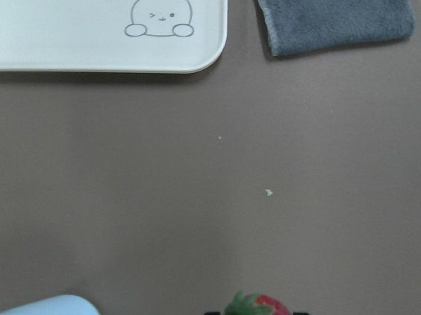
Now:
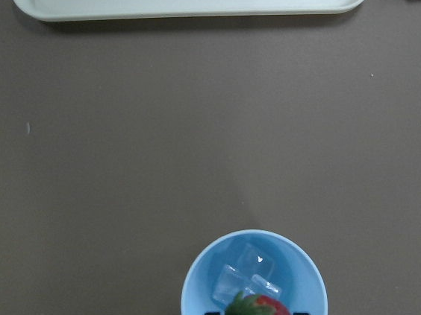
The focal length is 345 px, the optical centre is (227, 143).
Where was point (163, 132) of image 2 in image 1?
[8, 187]
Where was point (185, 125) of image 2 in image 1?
[29, 181]
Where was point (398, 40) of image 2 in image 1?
[251, 102]
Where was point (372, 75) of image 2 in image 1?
[219, 138]
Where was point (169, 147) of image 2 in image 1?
[11, 202]
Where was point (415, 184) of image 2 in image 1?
[249, 254]
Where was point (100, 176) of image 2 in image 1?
out of view
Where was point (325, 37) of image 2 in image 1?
[177, 96]
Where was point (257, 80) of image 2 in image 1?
[104, 138]
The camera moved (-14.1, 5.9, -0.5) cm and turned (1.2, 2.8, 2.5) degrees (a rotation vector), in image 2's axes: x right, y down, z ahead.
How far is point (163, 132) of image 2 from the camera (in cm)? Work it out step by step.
Same point in image 1: (8, 187)
Lens distortion: small
With the camera's turn undone = (8, 187) rotated by (-1.2, -2.8, -2.5) degrees = (-15, 206)
Shift in x = -15 - 163 = -178 px
Pixels from centre = -15 - 227 = -242 px
Depth = (focal length * move right - pixels from centre * move ahead) / shift = (345 * (-14.1) - (-242) * (-0.5)) / (-178) = (-4864.5 - 121) / (-178) = -4985.5 / (-178) = 28.0 cm
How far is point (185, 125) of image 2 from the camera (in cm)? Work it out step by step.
Same point in image 1: (29, 181)
Lens distortion: small
With the camera's turn undone = (29, 181) rotated by (-1.2, -2.8, -2.5) degrees = (7, 199)
Shift in x = 7 - 185 = -178 px
Pixels from centre = 7 - 227 = -220 px
Depth = (focal length * move right - pixels from centre * move ahead) / shift = (345 * (-14.1) - (-220) * (-0.5)) / (-178) = (-4864.5 - 110) / (-178) = -4974.5 / (-178) = 27.9 cm
